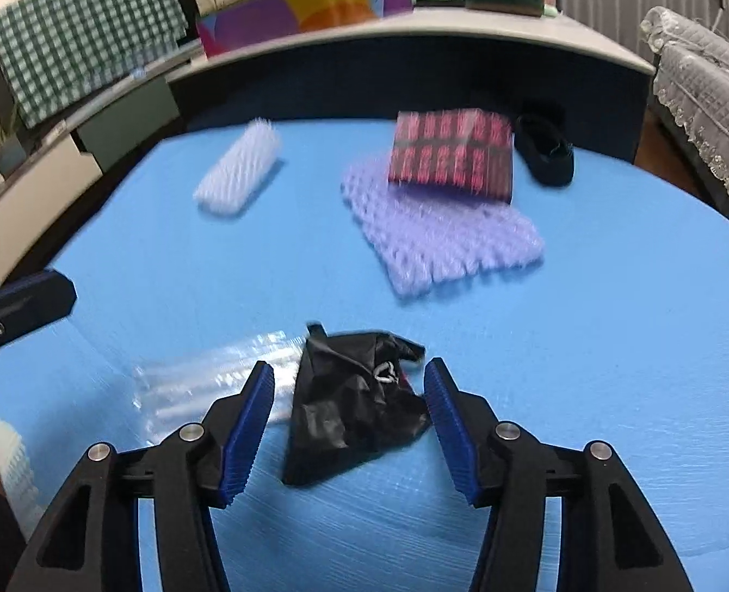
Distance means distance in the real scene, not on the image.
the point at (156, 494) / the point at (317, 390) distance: 7.5 centimeters.
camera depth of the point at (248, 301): 18.3 centimeters.
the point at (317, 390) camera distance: 12.1 centimeters.
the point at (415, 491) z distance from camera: 11.1 centimeters.
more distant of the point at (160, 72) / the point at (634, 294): The point at (160, 72).
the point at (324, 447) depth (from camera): 11.4 centimeters.
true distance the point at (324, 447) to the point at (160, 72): 157.3 centimeters.
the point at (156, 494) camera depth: 5.0 centimeters.
